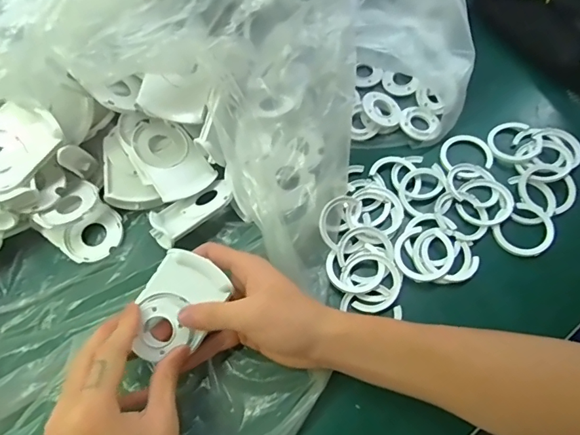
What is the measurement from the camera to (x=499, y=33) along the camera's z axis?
1.727 feet

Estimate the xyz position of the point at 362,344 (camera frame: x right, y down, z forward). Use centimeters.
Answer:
(5.0, 8.8, 30.9)

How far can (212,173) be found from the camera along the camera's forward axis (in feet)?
1.440

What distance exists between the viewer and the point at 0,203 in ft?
1.293

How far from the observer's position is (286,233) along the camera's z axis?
15.24 inches

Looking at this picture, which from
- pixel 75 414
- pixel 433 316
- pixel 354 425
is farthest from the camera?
pixel 433 316

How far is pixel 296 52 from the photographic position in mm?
398

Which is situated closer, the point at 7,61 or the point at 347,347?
the point at 347,347

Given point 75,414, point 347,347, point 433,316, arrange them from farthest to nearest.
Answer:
1. point 433,316
2. point 347,347
3. point 75,414

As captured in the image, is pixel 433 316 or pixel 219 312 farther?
pixel 433 316

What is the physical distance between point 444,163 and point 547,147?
0.356 ft

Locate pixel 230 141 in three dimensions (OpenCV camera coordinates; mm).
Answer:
(-51, -65, 388)

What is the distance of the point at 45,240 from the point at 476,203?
1.352 ft

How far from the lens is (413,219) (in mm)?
417

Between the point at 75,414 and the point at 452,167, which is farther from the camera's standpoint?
the point at 452,167

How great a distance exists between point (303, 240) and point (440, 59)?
0.248m

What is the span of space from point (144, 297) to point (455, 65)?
37.2 cm

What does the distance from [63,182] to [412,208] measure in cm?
32.5

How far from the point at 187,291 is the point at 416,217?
217 mm

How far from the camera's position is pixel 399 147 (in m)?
0.459

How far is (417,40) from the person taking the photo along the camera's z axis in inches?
17.72

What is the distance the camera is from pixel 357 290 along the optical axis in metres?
0.388

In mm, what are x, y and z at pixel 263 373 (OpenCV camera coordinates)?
(-21, 128, 368)
